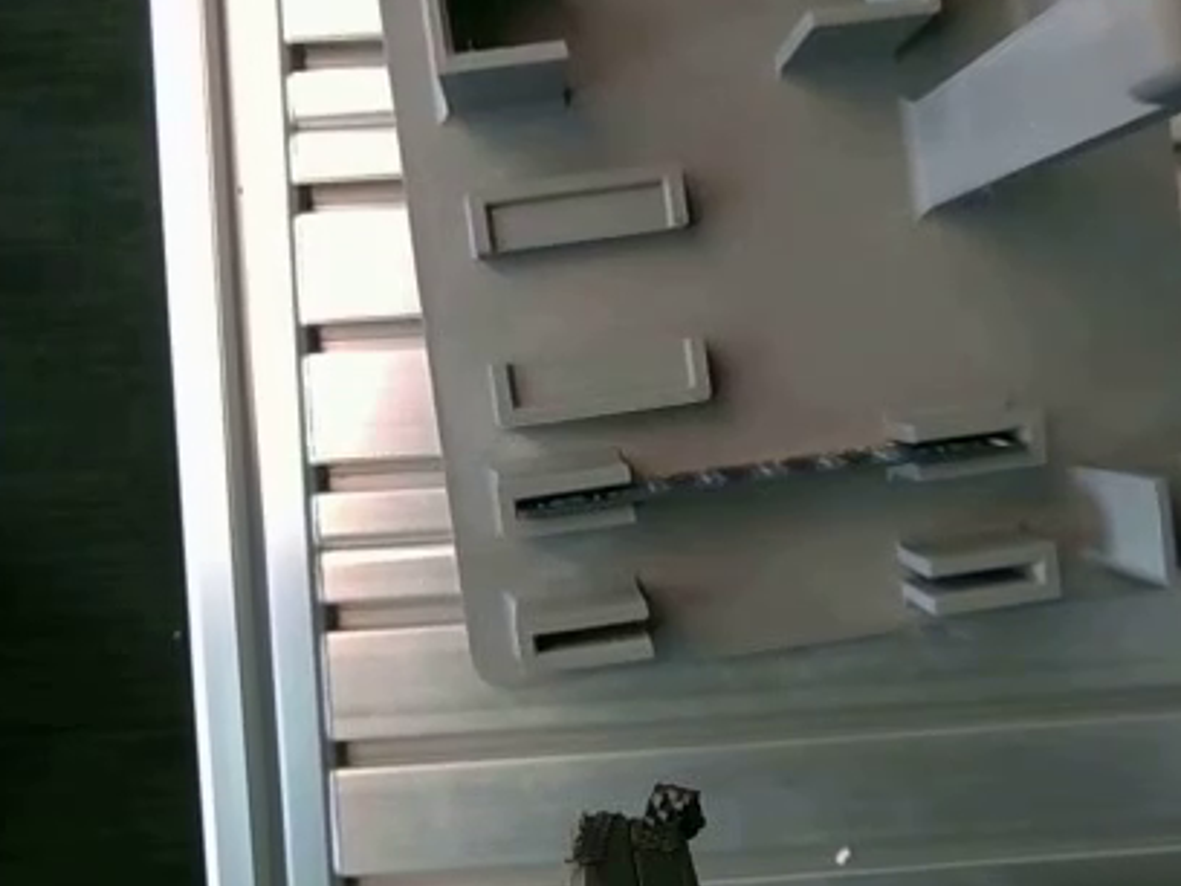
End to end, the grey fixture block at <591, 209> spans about 2.3 inches.
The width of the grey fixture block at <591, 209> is 0.7 inches.
